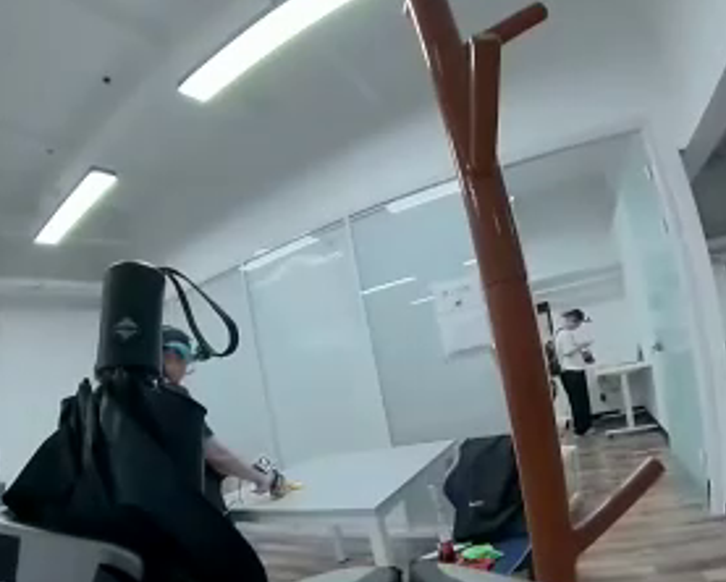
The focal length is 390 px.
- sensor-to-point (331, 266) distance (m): 3.07
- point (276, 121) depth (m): 3.25
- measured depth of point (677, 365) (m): 2.17
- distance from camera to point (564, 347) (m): 4.08
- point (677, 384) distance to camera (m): 2.18
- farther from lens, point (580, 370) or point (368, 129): point (580, 370)
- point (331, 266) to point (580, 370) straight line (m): 3.02
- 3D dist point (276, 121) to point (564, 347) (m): 3.68
